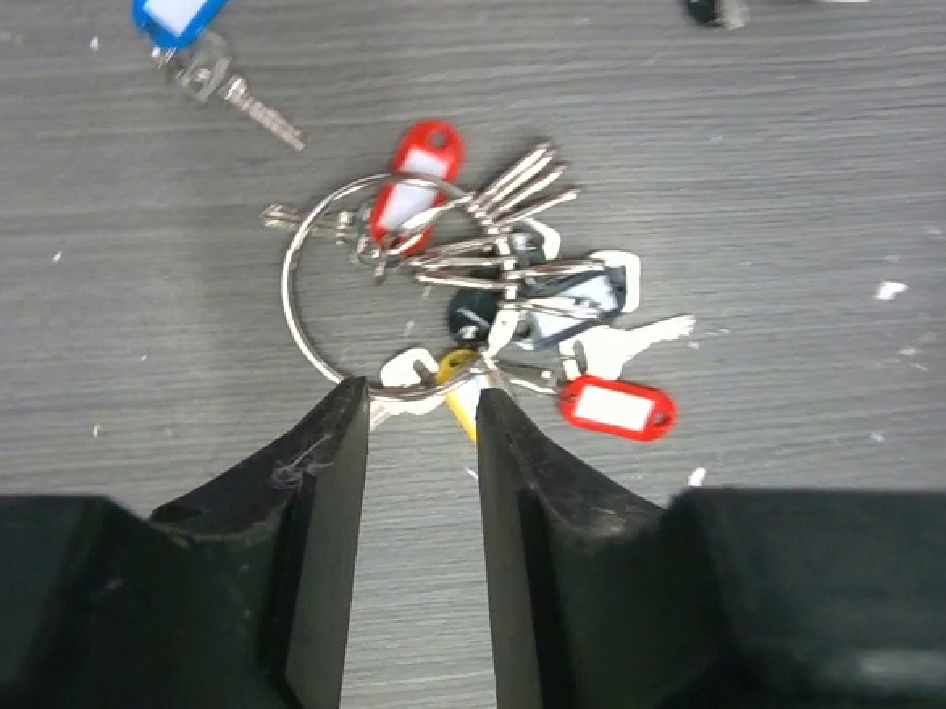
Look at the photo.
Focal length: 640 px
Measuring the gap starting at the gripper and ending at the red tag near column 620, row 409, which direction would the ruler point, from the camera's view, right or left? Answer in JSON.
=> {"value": "right"}
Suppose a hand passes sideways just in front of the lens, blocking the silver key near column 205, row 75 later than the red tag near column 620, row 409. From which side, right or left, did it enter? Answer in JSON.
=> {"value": "right"}
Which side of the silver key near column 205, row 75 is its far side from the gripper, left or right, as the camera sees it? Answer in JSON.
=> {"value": "left"}
